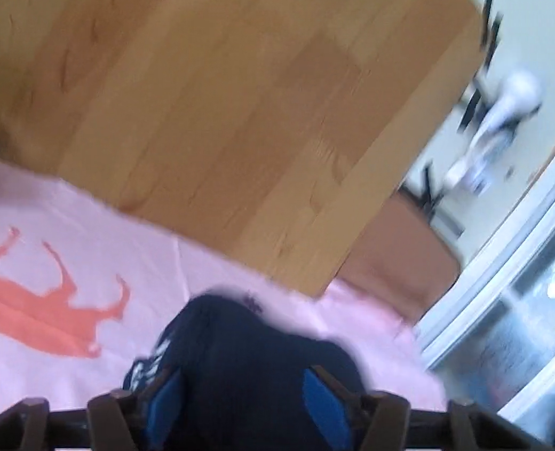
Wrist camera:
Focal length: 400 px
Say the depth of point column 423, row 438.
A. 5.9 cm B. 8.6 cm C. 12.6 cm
B. 8.6 cm
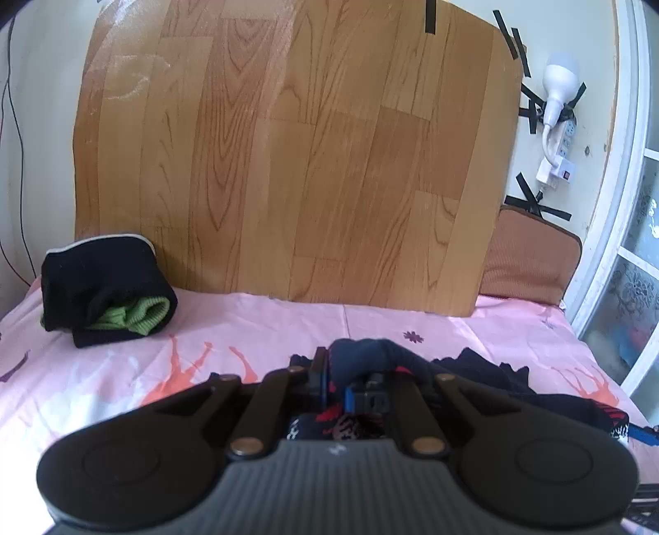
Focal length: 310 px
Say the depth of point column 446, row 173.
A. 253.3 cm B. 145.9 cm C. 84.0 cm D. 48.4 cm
D. 48.4 cm
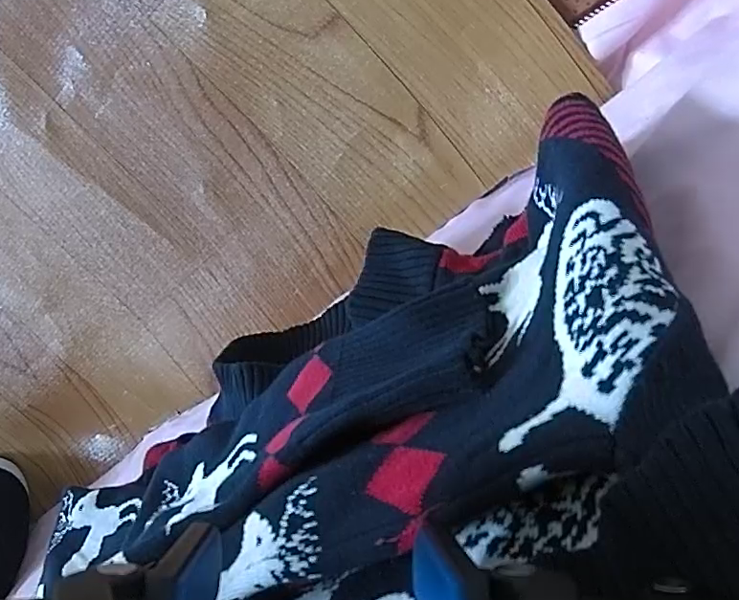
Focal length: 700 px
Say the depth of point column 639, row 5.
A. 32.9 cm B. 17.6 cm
A. 32.9 cm
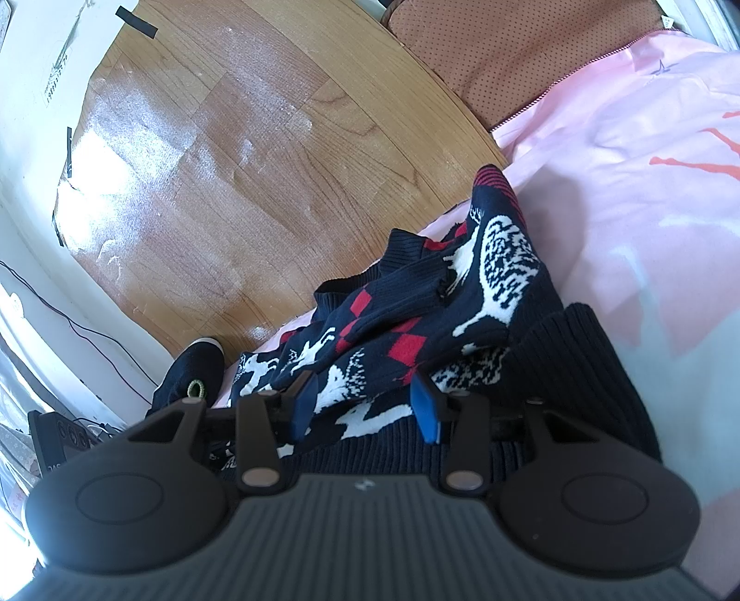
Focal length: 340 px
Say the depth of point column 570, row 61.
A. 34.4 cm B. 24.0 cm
B. 24.0 cm
